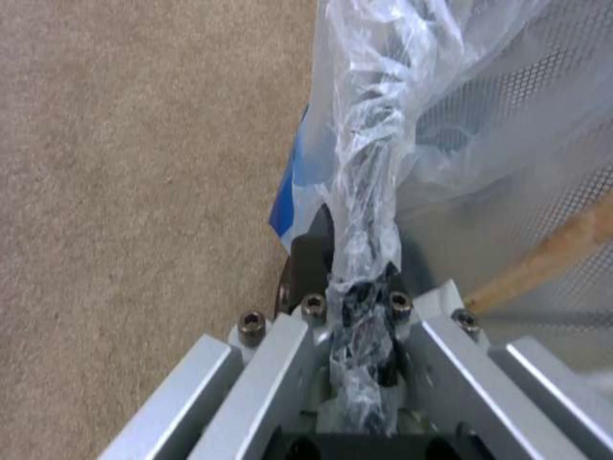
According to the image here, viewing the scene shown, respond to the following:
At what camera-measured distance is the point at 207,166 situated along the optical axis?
1.248 feet

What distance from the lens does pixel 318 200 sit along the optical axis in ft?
0.472

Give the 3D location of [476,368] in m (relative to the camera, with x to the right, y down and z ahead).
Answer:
(0.040, 0.024, 0.072)

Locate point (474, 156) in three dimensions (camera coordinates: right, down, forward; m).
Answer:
(0.114, -0.039, 0.210)

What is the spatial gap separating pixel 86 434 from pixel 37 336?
84 millimetres

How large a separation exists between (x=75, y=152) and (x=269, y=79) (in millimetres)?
246

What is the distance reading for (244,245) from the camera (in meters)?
0.371

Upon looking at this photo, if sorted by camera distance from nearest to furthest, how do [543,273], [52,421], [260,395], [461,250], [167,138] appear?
[260,395] < [543,273] < [461,250] < [52,421] < [167,138]

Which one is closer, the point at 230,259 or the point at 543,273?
the point at 543,273

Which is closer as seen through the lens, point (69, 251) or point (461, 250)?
point (461, 250)

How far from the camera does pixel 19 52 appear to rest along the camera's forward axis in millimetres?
347

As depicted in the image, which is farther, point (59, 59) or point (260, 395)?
point (59, 59)

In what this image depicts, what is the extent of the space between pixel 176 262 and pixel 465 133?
11.67 inches

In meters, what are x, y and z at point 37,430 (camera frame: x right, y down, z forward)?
(-0.243, 0.134, 0.275)

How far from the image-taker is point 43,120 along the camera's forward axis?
0.337 metres

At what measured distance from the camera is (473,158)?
0.210 m

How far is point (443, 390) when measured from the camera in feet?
0.264

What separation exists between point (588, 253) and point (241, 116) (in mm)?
363

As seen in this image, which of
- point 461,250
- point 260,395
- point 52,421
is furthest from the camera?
point 52,421

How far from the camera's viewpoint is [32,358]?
0.285 metres

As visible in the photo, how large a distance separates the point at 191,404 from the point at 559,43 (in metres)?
0.207

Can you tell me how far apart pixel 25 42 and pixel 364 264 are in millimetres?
454

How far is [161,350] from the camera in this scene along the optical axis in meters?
0.319
